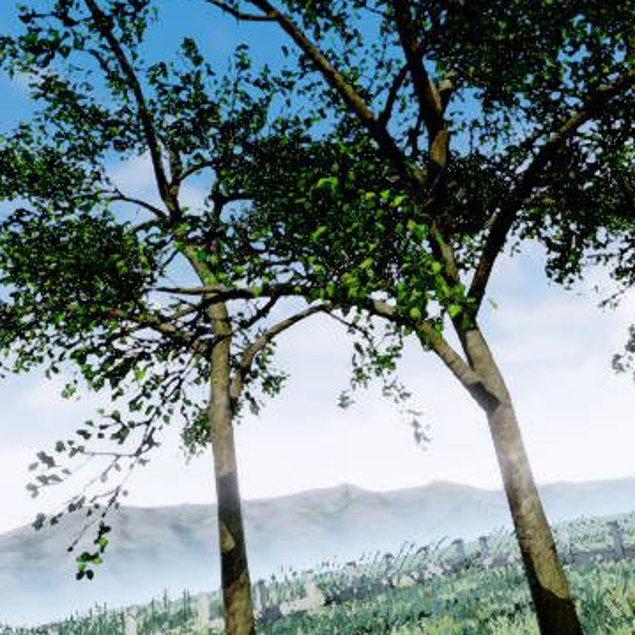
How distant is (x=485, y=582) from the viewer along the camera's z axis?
30631 mm

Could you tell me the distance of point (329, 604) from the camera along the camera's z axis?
111 ft

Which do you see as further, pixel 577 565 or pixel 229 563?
pixel 577 565

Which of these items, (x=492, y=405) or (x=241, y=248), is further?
(x=492, y=405)

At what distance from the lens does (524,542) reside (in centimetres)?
1055

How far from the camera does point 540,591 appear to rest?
10.1m

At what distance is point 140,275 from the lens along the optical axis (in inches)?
627

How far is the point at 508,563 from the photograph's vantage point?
3659cm

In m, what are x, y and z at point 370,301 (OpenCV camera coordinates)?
(0.90, -0.30, 8.93)

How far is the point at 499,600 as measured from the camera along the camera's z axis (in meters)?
24.4

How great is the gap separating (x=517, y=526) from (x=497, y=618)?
1266cm

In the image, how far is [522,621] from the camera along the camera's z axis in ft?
62.9

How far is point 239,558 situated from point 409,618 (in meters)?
7.53

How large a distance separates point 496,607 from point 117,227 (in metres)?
20.7

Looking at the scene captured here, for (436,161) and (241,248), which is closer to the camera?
(241,248)

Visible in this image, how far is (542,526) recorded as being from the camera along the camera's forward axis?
1056 centimetres

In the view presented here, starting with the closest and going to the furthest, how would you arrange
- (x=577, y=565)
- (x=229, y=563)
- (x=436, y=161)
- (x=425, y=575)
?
(x=436, y=161) < (x=229, y=563) < (x=577, y=565) < (x=425, y=575)

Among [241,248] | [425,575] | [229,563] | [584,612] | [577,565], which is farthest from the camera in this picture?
[425,575]

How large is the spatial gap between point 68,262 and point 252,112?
12.6 meters

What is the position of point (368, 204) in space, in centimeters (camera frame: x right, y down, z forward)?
(57, -121, 580)

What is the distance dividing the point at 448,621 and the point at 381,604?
8827 millimetres

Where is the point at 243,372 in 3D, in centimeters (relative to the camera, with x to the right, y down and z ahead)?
(-306, 227, 2605)

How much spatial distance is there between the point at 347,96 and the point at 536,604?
11346mm
